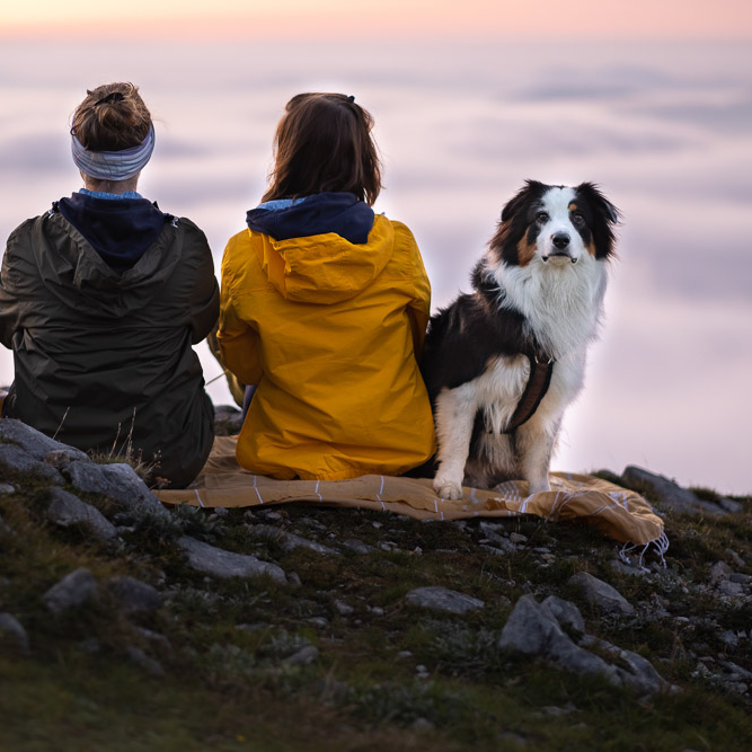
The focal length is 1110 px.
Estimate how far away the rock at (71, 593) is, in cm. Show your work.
Edges: (48, 608), (96, 579)
Actual size: about 23.5 cm
Size in pixels = sqrt((96 - 48)^2 + (608 - 579)^2) = 56 px
Depth = focal length * actual size / size in pixels = 1110 * 23.5 / 56 = 465.8 cm
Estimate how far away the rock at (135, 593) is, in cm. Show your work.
Edges: (111, 594), (161, 594)
Actual size: about 21.7 cm
Size in pixels = 161 - 111 = 50 px
Depth = focal length * actual size / size in pixels = 1110 * 21.7 / 50 = 481.7 cm
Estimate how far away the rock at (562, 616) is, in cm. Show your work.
Edges: (548, 596), (584, 632)
Actual size: about 25.6 cm
Size in pixels = sqrt((584 - 548)^2 + (632 - 596)^2) = 51 px
Depth = focal length * actual size / size in pixels = 1110 * 25.6 / 51 = 557.2 cm
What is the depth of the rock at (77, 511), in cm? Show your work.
Edges: (48, 501), (116, 535)
Actual size: about 39.0 cm
Size in pixels = sqrt((116 - 48)^2 + (535 - 501)^2) = 76 px
Depth = focal length * actual size / size in pixels = 1110 * 39.0 / 76 = 569.6 cm
